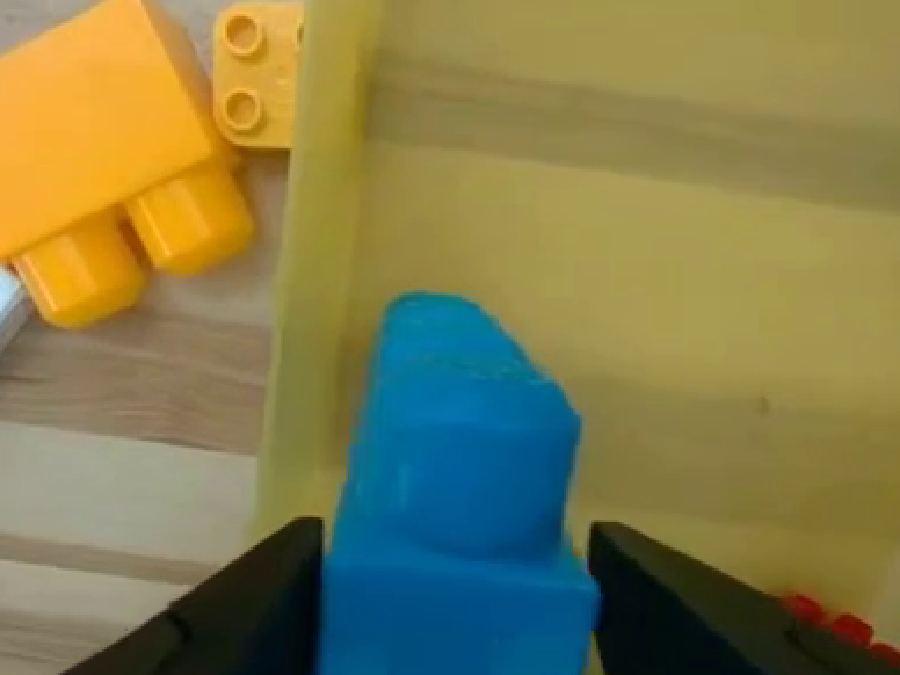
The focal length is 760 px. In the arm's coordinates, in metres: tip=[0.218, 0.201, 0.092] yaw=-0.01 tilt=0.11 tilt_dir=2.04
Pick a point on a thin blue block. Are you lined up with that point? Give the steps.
Thin blue block: pixel (462, 594)
Where the gripper would land: (461, 548)
Error right in the image ≈ -0.001 m
Error up in the image ≈ 0.006 m (measured parallel to the ground, though from here the point appears below the landing spot)
Image right, in the arm's axes = (cos(yaw), sin(yaw)) = (cos(-0.01), sin(-0.01)) = (1.000, -0.010)
Image up, in the arm's axes = (-sin(yaw), cos(yaw)) = (0.010, 1.000)
Move = error right · image right + error up · image up = -0.001 · (1.000, -0.010) + 0.006 · (0.010, 1.000) = (-0.001, 0.006) m
Goal = tip + move = (0.218, 0.201) + (-0.001, 0.006) = (0.217, 0.207) m
Length of the move = √((-0.001)² + 0.006²) = 0.006 m
Lined up (within 0.02 m)? 0.006 < 0.02, so yes
